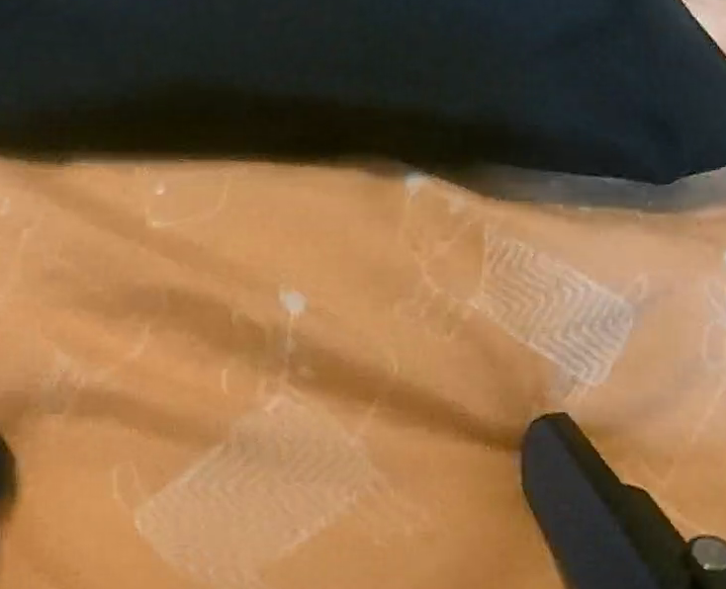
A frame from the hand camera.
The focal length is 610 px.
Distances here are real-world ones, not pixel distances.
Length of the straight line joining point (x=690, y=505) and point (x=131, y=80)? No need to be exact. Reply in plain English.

Best guess: 7 in.

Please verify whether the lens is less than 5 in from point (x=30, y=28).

No.

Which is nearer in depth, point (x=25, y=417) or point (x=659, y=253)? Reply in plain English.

Should be point (x=25, y=417).

